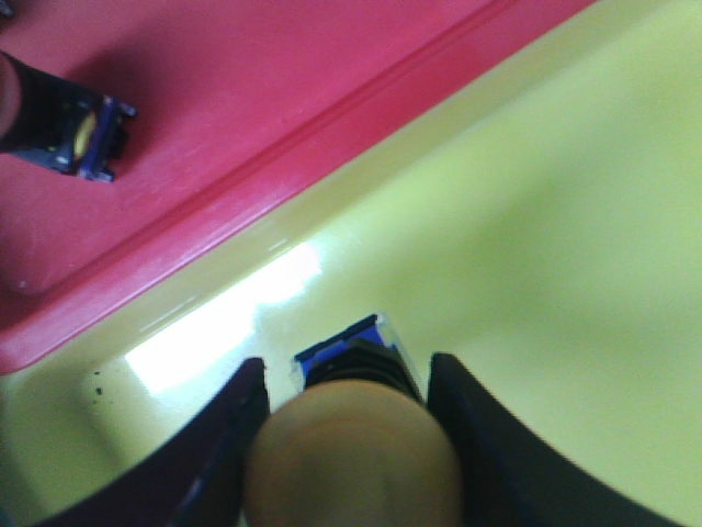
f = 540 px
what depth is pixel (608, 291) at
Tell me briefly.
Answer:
Somewhere near 207 mm.
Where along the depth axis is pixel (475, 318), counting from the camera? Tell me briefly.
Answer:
The depth is 210 mm.
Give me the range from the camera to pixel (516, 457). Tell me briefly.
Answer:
Around 76 mm.
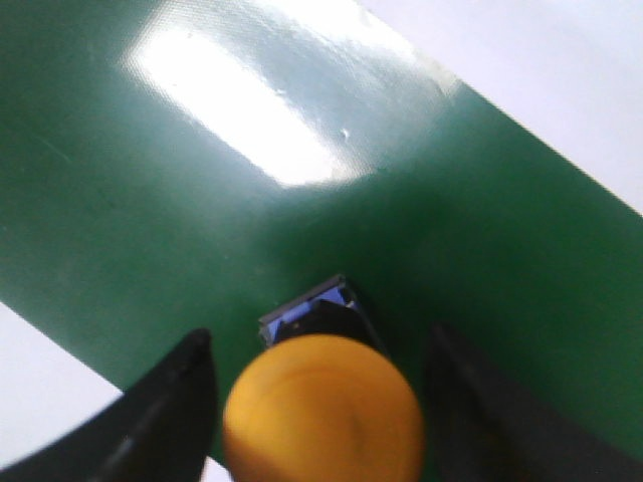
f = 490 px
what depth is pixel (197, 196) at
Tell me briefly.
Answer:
Somewhere near 164 mm.
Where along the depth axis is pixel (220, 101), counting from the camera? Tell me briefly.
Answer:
The depth is 162 mm.
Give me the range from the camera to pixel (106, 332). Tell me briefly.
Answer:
Around 168 mm.
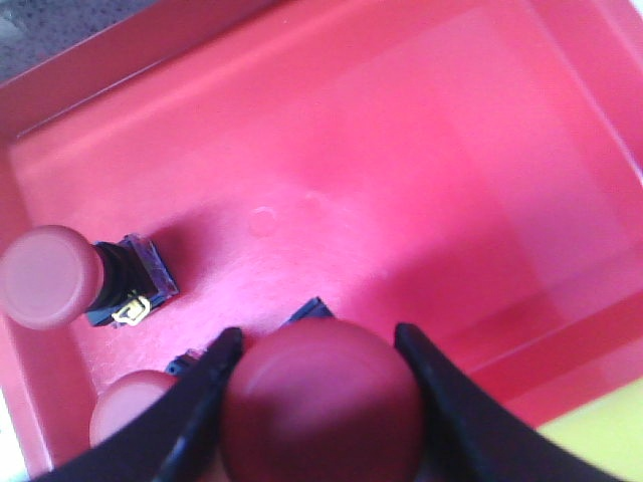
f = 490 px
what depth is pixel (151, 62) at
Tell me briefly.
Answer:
Somewhere near 265 mm.
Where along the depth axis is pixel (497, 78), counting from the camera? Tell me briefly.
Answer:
The depth is 247 mm.
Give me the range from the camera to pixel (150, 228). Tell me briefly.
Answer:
Around 257 mm.
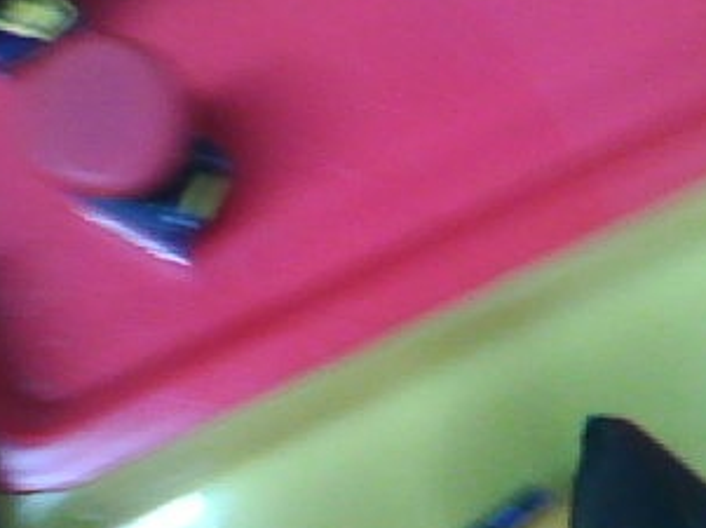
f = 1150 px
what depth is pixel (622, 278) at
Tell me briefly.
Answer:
Somewhere near 326 mm.
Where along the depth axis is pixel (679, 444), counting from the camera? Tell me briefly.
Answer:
The depth is 324 mm.
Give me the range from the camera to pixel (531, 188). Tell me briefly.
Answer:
Around 333 mm.
